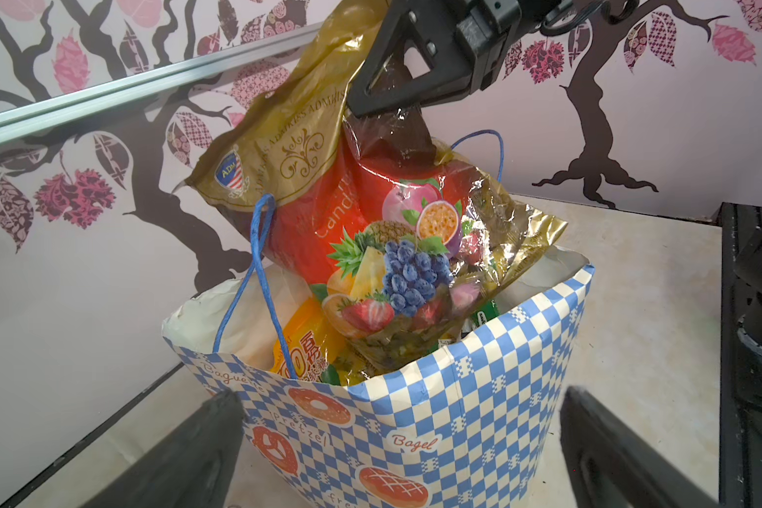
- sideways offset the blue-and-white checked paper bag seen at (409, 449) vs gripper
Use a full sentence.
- The side-to-side move that centers the gripper on the blue-and-white checked paper bag is 0.008 meters right.
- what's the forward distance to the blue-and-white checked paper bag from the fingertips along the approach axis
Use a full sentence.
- The approach-axis offset between the TCP and the blue-and-white checked paper bag is 0.048 meters.
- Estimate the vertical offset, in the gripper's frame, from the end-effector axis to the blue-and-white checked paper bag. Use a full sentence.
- The gripper's vertical error to the blue-and-white checked paper bag, expressed in its own frame, is 0.098 meters down.
